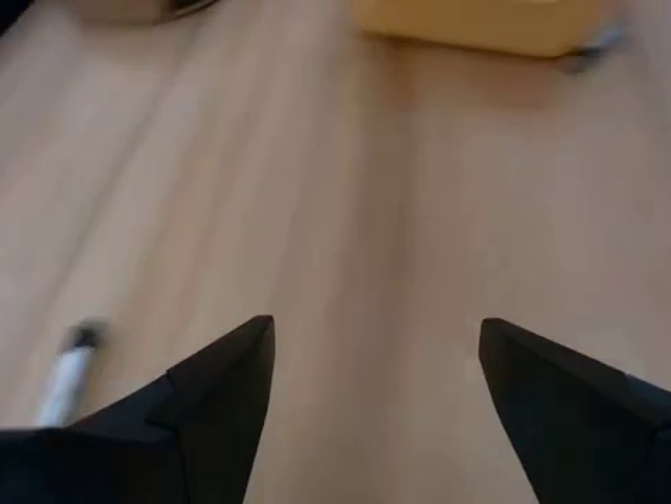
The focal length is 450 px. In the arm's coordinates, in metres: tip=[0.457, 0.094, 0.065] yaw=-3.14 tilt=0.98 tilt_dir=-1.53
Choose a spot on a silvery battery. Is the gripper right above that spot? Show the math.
Silvery battery: at (67, 377)
Where the gripper would land: (374, 411)
Gap right in the image ≈ -0.111 m
Gap up in the image ≈ 0.012 m
Image right, in the arm's axes = (cos(yaw), sin(yaw)) = (cos(-3.14), sin(-3.14)) = (-1.000, -0.002)
Image up, in the arm's axes = (-sin(yaw), cos(yaw)) = (0.002, -1.000)
Move = gap right * image right + gap up * image up = -0.111 * (-1.000, -0.002) + 0.012 * (0.002, -1.000) = (0.111, -0.012) m
Goal = tip + move = (0.457, 0.094) + (0.111, -0.012) = (0.568, 0.082) m
Length of the move = sqrt(0.111^2 + (-0.012)^2) = 0.112 m
Lined up (within 0.02 m)? 0.112 >= 0.02, so no
